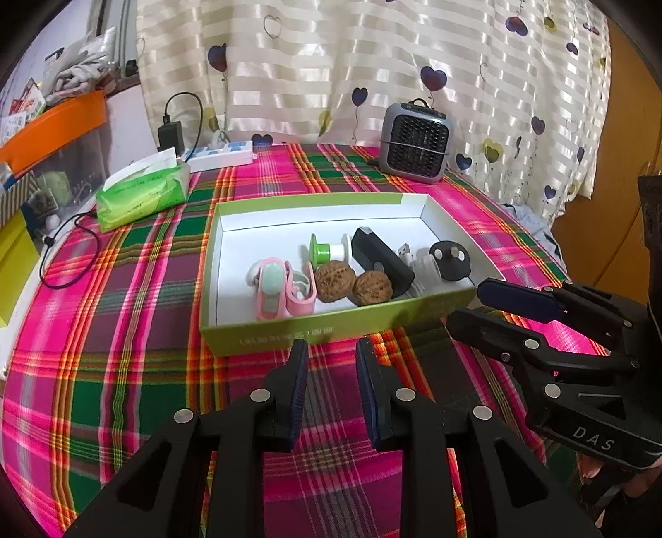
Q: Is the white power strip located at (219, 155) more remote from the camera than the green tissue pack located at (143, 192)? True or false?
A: true
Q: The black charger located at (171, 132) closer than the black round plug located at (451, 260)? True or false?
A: false
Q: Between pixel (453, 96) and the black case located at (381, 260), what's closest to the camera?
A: the black case located at (381, 260)
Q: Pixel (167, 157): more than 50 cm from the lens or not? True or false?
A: false
